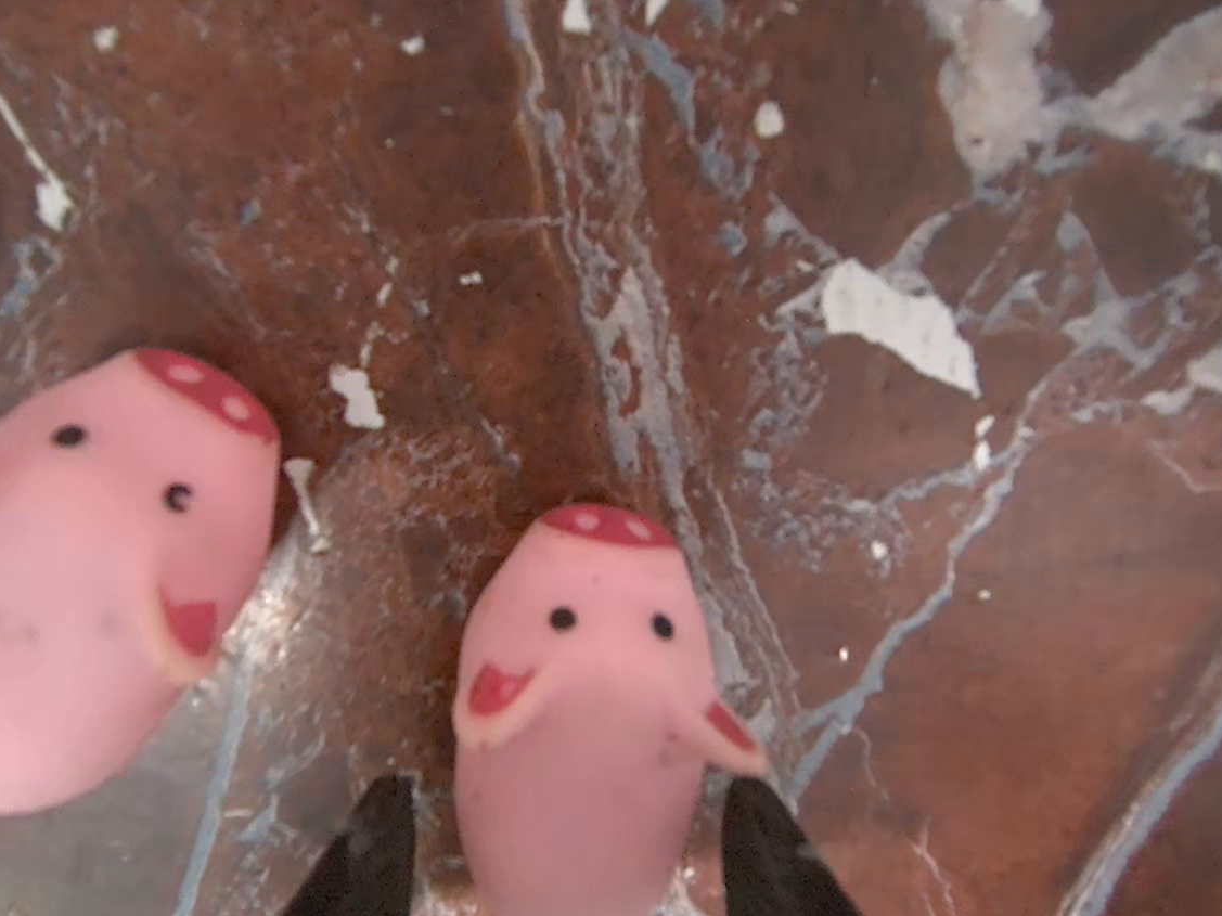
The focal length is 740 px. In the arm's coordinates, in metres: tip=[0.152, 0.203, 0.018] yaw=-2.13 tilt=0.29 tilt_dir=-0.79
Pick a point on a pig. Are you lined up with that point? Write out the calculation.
Pig: pixel (577, 696)
Where the gripper would land: (550, 813)
Gap right in the image ≈ 0.003 m
Gap up in the image ≈ 0.020 m
Image right, in the arm's axes = (cos(yaw), sin(yaw)) = (cos(-2.13), sin(-2.13)) = (-0.531, -0.848)
Image up, in the arm's axes = (-sin(yaw), cos(yaw)) = (0.848, -0.531)
Move = gap right * image right + gap up * image up = 0.003 * (-0.531, -0.848) + 0.020 * (0.848, -0.531) = (0.015, -0.013) m
New position = tip + move = (0.152, 0.203) + (0.015, -0.013) = (0.167, 0.190) m
Distance to move = sqrt(0.015^2 + (-0.013)^2) = 0.01985 m
Lined up (within 0.02 m)? 0.01985 < 0.02, so yes
